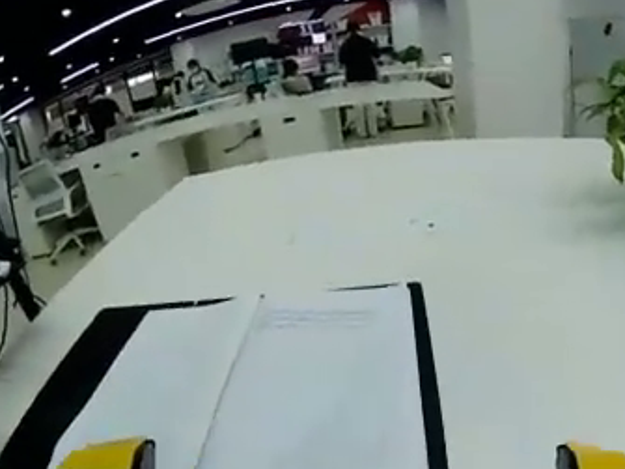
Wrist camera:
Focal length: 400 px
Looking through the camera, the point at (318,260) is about 0.57 m away.
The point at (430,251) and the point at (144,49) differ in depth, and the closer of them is the point at (430,251).
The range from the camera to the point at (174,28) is 5.53 m.
